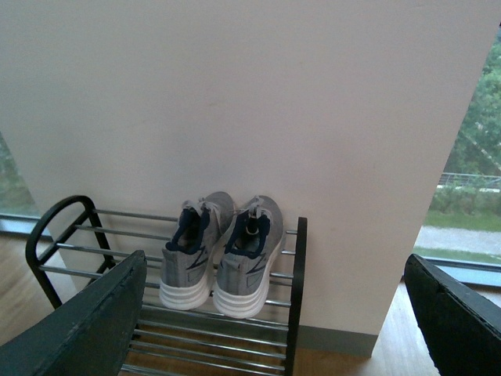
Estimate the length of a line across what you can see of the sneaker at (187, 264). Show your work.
Physical size ≈ 20.5 cm
Opposite edges: (175, 308), (208, 196)
Size in pixels = √((208 − 175)² + (308 − 196)²) = 117 px
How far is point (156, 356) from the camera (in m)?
0.94
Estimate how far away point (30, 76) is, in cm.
57.0
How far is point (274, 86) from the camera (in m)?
0.51
